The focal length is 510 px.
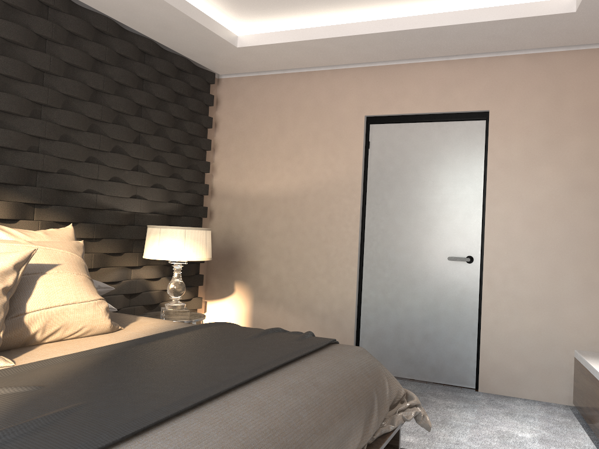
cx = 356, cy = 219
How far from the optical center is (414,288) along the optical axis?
13.3 feet

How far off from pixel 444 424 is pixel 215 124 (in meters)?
3.26

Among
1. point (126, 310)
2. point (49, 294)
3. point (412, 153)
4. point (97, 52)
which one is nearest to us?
point (49, 294)

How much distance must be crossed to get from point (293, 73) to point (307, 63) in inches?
11.5

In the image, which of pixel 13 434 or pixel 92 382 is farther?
pixel 92 382

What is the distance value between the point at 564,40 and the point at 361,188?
183 centimetres

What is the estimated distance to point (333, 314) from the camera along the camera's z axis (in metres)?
4.24

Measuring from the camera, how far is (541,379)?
11.9ft

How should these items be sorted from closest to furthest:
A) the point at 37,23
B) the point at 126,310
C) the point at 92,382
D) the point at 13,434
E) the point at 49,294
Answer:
the point at 13,434, the point at 92,382, the point at 49,294, the point at 37,23, the point at 126,310

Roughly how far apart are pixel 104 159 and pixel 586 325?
3.50 meters

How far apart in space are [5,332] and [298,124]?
118 inches

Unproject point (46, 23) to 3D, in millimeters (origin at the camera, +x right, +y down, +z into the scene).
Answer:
(-1837, -1166, 3055)

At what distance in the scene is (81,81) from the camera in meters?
3.33

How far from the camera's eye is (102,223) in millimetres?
3510

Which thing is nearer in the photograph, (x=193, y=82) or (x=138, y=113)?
(x=138, y=113)

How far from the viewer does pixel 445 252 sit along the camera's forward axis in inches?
157

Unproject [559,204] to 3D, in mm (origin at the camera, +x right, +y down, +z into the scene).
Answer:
(1443, -103, 3650)

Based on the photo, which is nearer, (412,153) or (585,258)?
(585,258)

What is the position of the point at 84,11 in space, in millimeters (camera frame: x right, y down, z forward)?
(-1757, -1344, 3333)

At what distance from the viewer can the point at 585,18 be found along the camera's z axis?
3.15 metres

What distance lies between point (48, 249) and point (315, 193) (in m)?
2.42

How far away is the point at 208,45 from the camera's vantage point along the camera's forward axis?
3928mm

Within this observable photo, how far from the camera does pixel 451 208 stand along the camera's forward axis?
3.98m
